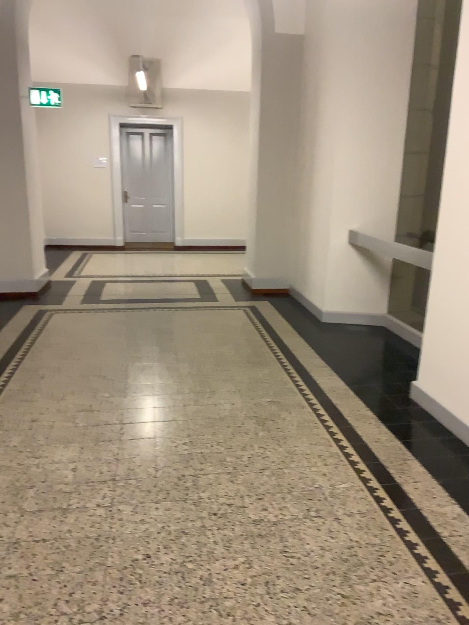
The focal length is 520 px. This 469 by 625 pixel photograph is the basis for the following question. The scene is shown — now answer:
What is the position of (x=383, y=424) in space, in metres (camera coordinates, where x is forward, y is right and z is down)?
(3.18, 0.91, 0.73)

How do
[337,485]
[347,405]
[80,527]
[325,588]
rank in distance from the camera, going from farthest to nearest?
[347,405], [337,485], [80,527], [325,588]

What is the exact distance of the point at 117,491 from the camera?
2469mm

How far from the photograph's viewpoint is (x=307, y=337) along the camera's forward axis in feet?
16.2

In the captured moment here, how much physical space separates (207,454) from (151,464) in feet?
1.01

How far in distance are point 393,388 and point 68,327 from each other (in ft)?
9.77

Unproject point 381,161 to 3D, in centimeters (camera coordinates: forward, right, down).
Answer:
(497, 141, -138)

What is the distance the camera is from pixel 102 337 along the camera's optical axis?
15.4 feet

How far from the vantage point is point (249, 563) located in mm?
2039

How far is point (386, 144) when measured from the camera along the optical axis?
491 cm

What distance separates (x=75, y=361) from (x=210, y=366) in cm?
106

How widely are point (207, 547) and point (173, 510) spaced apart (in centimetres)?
29

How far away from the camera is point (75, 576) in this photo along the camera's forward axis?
1946mm

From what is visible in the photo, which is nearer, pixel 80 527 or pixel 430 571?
pixel 430 571

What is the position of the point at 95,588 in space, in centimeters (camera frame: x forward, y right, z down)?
(189, -50, 103)

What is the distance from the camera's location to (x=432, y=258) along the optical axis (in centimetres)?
328

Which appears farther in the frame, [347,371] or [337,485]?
[347,371]

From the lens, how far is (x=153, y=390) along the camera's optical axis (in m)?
3.61

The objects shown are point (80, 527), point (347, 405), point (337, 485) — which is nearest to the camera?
point (80, 527)

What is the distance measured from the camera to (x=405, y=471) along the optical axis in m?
2.70

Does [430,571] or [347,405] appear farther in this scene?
[347,405]

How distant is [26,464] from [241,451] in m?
1.12

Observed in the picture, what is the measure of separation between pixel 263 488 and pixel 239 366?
5.41ft
